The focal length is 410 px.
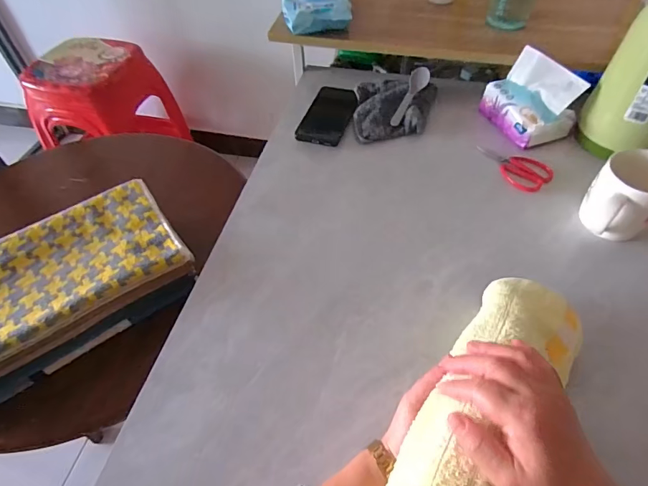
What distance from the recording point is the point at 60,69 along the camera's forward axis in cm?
113.8

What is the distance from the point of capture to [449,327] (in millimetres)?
479

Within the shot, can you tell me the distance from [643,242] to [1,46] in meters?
1.92

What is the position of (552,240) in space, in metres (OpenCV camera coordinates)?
(0.311, -0.003, 0.559)

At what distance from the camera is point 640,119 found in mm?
567

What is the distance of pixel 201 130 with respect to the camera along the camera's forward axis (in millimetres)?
1547

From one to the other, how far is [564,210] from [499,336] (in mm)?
312

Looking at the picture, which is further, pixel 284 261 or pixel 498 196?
pixel 498 196

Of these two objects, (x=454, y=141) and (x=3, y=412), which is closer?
(x=3, y=412)

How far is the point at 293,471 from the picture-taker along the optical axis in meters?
0.40

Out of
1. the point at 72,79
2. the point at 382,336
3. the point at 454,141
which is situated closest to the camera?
the point at 382,336

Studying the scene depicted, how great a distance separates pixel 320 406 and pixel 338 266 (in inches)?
7.18

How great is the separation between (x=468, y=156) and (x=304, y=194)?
0.889 ft

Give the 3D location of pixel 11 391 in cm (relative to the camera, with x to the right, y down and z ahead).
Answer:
(-37.3, 17.7, 49.0)

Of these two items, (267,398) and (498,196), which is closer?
(267,398)

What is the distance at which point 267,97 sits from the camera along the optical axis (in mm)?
1516

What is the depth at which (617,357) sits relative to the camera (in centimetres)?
45.5

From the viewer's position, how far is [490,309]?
40.5 centimetres

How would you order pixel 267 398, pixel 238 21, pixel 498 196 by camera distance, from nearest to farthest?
pixel 267 398
pixel 498 196
pixel 238 21

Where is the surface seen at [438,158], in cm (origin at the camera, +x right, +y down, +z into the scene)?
(18.3, -13.6, 65.8)

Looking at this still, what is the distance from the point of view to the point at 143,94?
4.107 feet

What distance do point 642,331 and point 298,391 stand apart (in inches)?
15.47

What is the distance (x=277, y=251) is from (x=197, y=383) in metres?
0.19
